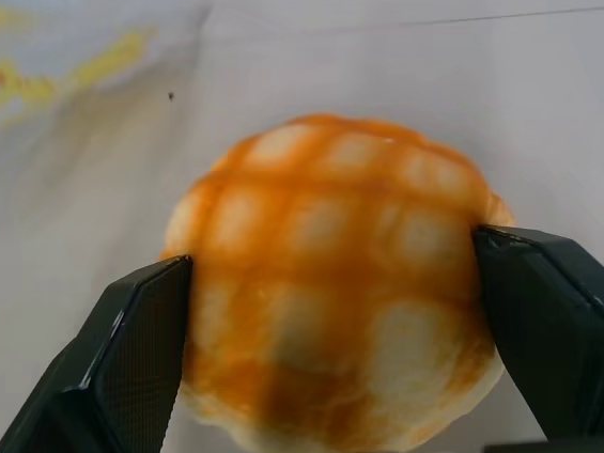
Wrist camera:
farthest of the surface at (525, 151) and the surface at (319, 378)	the surface at (525, 151)
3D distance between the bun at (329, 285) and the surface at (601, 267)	1.7 inches
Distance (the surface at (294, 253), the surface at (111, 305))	1.3 inches
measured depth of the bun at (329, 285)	3.1 inches
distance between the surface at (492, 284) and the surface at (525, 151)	2.7 inches
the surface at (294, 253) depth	3.2 inches
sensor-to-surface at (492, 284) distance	3.3 inches
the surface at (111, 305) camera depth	2.7 inches
